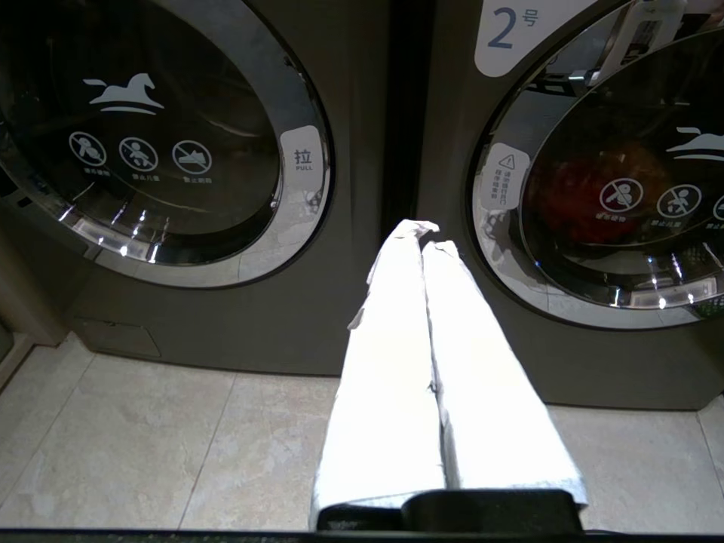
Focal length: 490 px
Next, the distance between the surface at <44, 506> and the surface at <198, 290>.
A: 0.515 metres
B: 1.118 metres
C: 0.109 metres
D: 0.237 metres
A

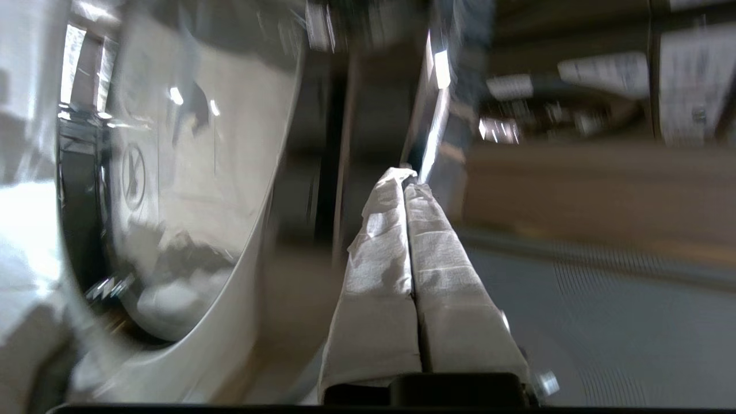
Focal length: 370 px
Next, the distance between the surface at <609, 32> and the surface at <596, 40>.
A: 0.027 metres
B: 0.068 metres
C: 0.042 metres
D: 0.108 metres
A

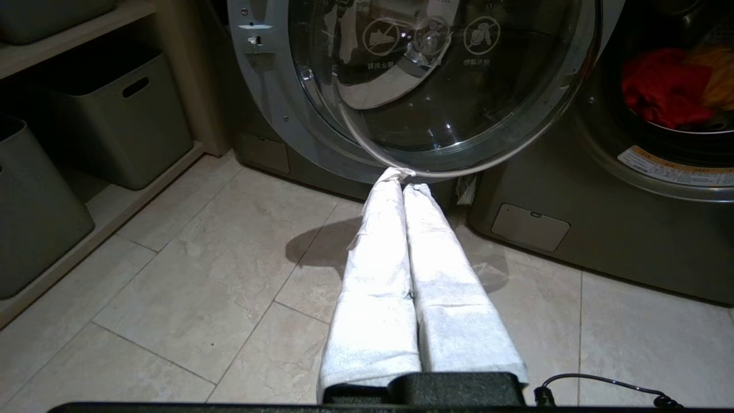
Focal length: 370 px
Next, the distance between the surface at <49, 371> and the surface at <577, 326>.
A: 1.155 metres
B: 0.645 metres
A

